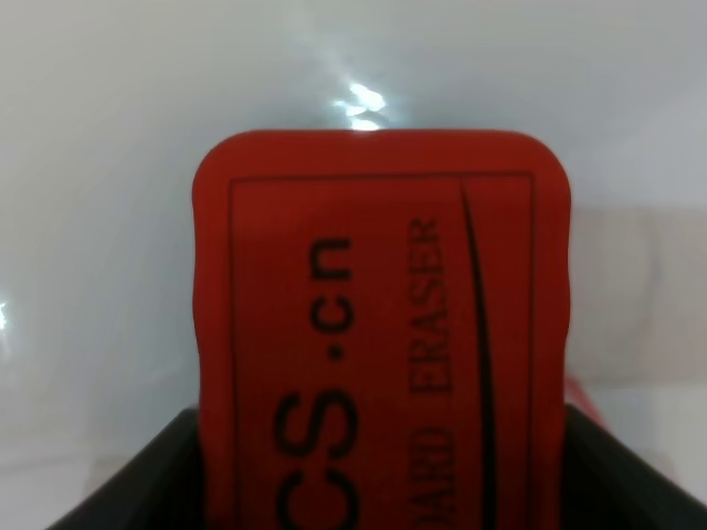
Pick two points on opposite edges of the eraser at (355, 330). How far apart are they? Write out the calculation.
Real span ≈ 4.9 cm
Opposite edges: (196, 330), (567, 330)
Span in the image = 567 - 196 = 371 px
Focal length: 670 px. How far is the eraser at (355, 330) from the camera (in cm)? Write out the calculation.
Distance from the camera = focal length * real span / span in the image = 670 * 4.9 / 371 = 8.8 cm
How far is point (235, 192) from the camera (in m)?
0.086
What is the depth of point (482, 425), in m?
0.090
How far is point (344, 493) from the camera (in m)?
0.090
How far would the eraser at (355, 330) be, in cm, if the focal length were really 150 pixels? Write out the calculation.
Distance from the camera = focal length * real span / span in the image = 150 * 4.9 / 371 = 2.0 cm
